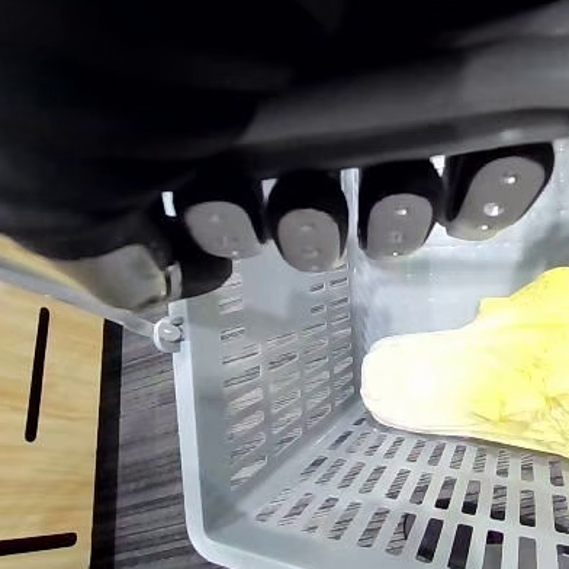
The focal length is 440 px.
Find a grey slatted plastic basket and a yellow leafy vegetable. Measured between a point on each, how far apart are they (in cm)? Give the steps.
Grey slatted plastic basket: at (325, 502), depth ≈ 26.1 cm
Yellow leafy vegetable: at (534, 375), depth ≈ 28.9 cm
Offset in the image plane ≈ 15.5 cm
Depth offset = 28.9 - 26.1 = 2.8 cm
Distance = √(offset in the image plane² + depth offset²) = √(15.5² + 2.8²) = 15.8 cm
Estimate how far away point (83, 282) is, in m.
0.09
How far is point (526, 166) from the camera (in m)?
0.07
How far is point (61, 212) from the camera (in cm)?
6.5
